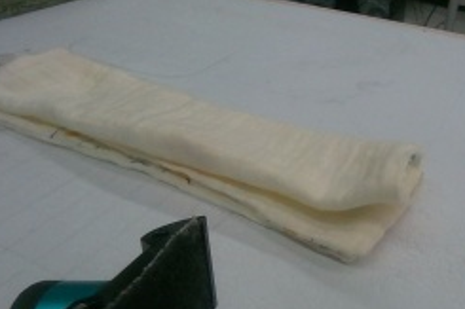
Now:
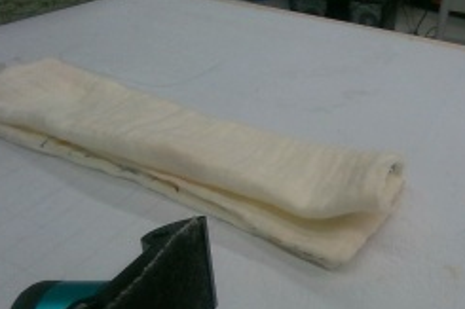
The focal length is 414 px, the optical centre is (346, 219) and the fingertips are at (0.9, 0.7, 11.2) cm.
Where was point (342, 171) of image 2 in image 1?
[359, 162]
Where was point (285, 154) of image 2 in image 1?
[299, 145]
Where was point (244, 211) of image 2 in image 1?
[258, 203]
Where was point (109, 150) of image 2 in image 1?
[119, 141]
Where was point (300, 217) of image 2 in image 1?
[316, 209]
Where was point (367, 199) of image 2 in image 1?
[386, 191]
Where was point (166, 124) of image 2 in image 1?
[176, 114]
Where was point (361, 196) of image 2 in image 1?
[380, 187]
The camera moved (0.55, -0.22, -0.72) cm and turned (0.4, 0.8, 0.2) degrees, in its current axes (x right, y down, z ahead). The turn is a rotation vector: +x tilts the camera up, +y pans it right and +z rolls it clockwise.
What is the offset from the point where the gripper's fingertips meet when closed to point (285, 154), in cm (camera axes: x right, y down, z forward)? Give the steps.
Same point in image 1: (299, 145)
Lens distortion: small
Corrected for the turn = (299, 145) rotated by (-0.4, -0.8, -0.2) degrees = (293, 148)
Parallax in x = 293 - 285 = 8 px, too small to triangulate
Depth ≈ 24.2 cm
Right of the camera = (x - centre x) · depth / focal length = (285 - 346) · 24.2 / 414 = -3.6 cm
Down from the camera = (y - centre y) · depth / focal length = (154 - 219) · 24.2 / 414 = -3.8 cm
From the fingertips = (right, down, depth) - fingertips = (-3.6, -3.8, 24.2) - (0.9, 0.7, 11.2) = (-4.5, -4.5, 13.0) cm
Between the fingers? no
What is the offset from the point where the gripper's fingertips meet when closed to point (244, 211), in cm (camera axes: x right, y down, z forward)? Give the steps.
Same point in image 1: (258, 203)
Lens distortion: small
Corrected for the turn = (258, 203) rotated by (-0.4, -0.8, -0.2) degrees = (252, 206)
Parallax in x = 252 - 244 = 8 px, too small to triangulate
Depth ≈ 22.1 cm
Right of the camera = (x - centre x) · depth / focal length = (244 - 346) · 22.1 / 414 = -5.4 cm
Down from the camera = (y - centre y) · depth / focal length = (211 - 219) · 22.1 / 414 = -0.4 cm
From the fingertips = (right, down, depth) - fingertips = (-5.4, -0.4, 22.1) - (0.9, 0.7, 11.2) = (-6.3, -1.1, 10.9) cm
Between the fingers? no
